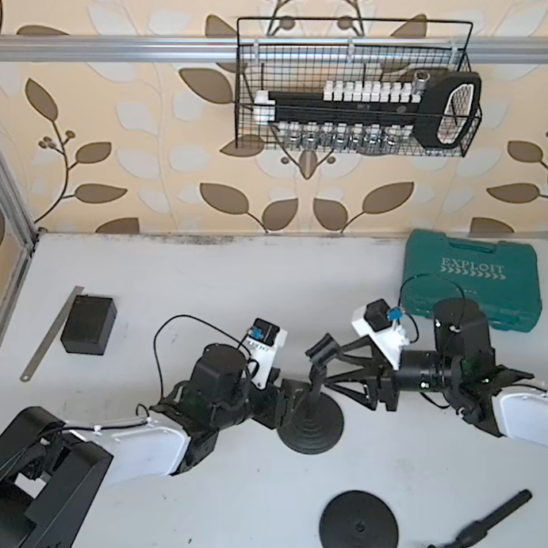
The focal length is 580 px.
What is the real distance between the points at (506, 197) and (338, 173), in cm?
35.5
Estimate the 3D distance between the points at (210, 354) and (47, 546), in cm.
31.5
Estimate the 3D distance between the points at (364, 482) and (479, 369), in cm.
28.3
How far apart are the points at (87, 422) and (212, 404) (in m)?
0.207
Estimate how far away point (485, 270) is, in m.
1.101
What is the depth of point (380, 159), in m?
1.112
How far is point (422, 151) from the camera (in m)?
0.911
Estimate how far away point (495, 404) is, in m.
0.663
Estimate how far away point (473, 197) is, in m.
1.188
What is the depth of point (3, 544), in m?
0.454
